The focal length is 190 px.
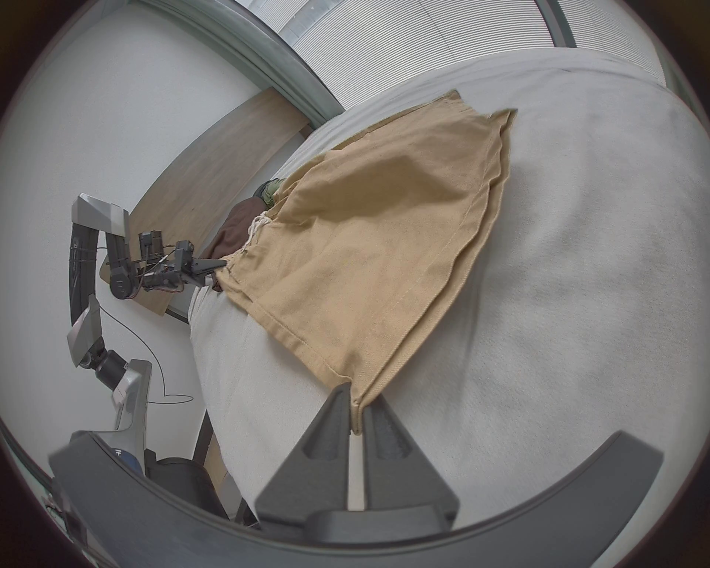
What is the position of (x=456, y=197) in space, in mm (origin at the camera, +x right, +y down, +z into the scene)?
(75, -64, 123)

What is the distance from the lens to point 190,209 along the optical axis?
0.718 meters

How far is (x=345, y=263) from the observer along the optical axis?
0.514 feet

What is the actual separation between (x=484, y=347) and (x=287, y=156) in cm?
136.7

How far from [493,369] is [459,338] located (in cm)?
2.5

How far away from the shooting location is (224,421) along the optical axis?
187 mm

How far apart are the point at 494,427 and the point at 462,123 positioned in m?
0.208

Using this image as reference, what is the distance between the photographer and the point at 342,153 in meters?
0.193

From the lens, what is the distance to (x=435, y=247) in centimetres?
12.0

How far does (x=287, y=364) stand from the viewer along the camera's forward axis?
0.167 metres

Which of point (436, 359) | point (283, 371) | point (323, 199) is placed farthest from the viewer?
point (323, 199)

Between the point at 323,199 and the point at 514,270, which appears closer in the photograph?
the point at 514,270

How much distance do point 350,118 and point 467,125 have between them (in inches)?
30.37

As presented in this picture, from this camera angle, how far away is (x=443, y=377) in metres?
0.090

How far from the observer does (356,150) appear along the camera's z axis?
0.587ft

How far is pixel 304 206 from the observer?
0.225 meters

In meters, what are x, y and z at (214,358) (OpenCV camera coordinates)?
(-0.254, 0.133, 0.287)

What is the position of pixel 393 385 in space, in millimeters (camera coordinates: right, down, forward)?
(23, 59, 104)

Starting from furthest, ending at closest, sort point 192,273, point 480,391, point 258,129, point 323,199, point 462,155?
point 258,129, point 192,273, point 323,199, point 462,155, point 480,391

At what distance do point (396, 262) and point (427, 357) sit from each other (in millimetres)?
66

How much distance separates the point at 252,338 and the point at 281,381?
0.327ft

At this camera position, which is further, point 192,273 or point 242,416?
point 192,273
